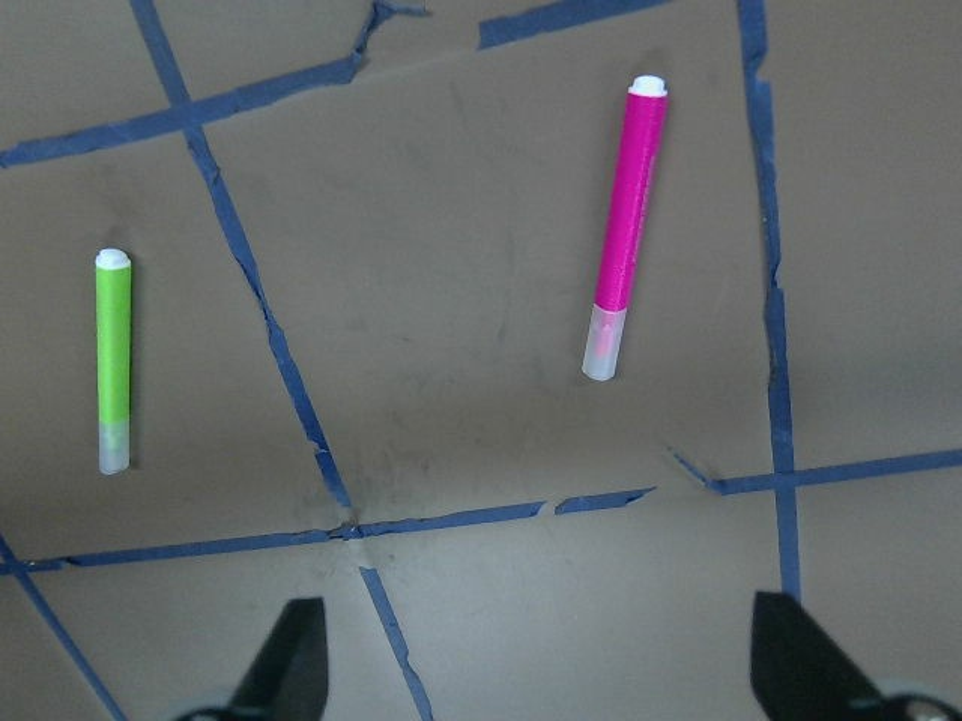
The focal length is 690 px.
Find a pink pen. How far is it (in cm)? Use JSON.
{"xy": [647, 104], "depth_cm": 27.2}
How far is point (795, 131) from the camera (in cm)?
28.1
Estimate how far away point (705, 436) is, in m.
0.349
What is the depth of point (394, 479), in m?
0.384
